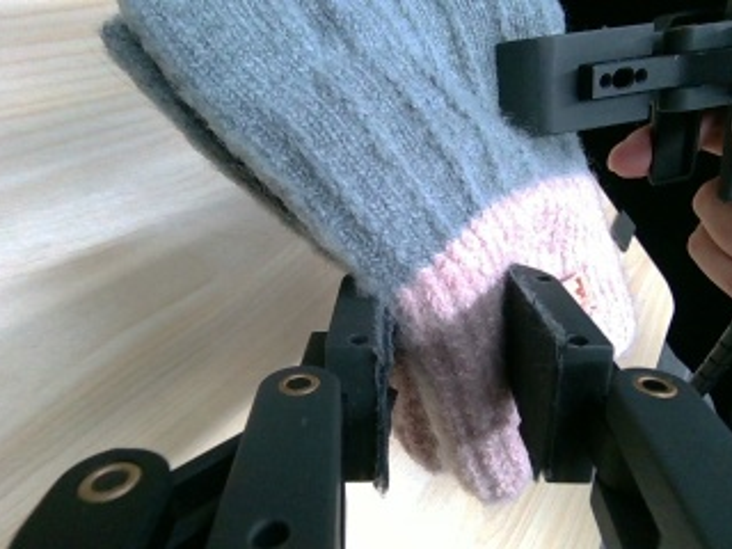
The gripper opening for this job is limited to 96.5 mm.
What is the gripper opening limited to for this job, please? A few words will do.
96.5 mm
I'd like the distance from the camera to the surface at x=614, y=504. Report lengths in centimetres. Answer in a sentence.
Its depth is about 6.4 cm.
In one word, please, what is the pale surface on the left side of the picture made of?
Wood
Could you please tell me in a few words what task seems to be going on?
Handling a knitted garment with grippers
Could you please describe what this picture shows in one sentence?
A black gripper holds the pink end of a grey-blue and pink knitted item above a light wooden surface, with another black gripper device and a person's fingers at the right.
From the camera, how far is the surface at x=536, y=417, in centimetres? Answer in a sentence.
The camera is 7.7 cm from the surface at x=536, y=417.
